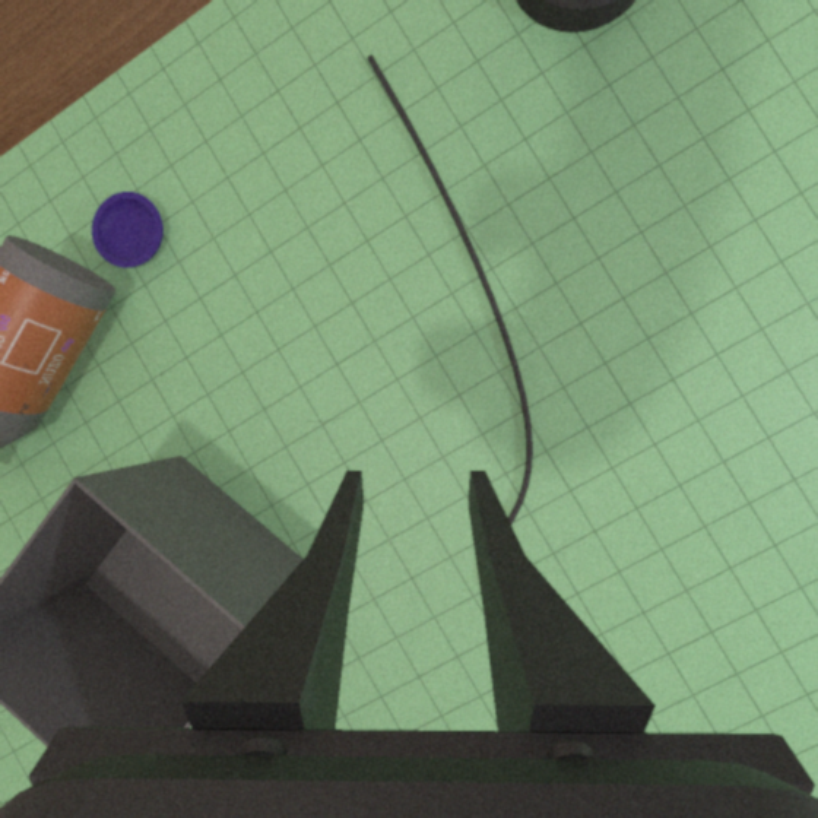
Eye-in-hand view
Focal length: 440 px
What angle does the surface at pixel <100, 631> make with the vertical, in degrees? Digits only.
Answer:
0
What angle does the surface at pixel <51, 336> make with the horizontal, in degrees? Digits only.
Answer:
66
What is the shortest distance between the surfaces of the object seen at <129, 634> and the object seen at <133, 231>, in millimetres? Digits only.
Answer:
134
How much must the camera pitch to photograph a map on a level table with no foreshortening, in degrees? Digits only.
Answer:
6
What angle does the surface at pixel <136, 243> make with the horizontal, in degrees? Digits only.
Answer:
0
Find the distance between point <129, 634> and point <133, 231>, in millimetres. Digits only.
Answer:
283
